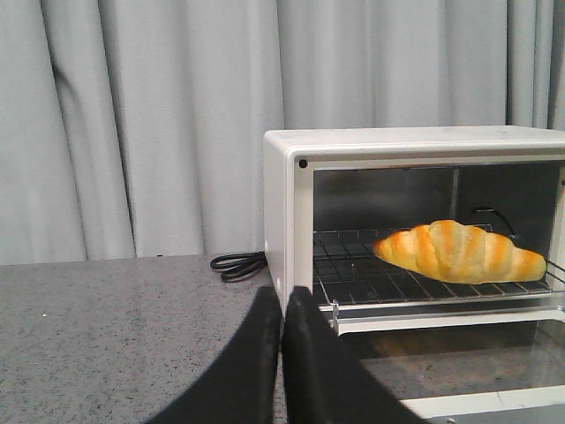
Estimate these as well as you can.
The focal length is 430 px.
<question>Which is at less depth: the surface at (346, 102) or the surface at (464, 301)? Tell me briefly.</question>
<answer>The surface at (464, 301) is closer to the camera.</answer>
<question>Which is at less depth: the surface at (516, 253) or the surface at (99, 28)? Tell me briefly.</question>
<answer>The surface at (516, 253) is closer to the camera.</answer>
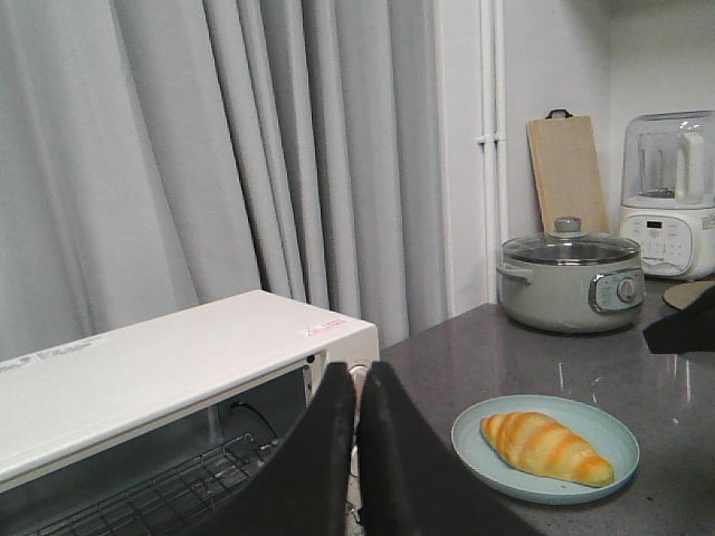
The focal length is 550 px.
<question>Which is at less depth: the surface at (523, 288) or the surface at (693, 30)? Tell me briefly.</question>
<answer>The surface at (523, 288) is closer to the camera.</answer>
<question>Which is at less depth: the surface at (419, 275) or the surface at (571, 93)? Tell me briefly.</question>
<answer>The surface at (419, 275) is closer to the camera.</answer>
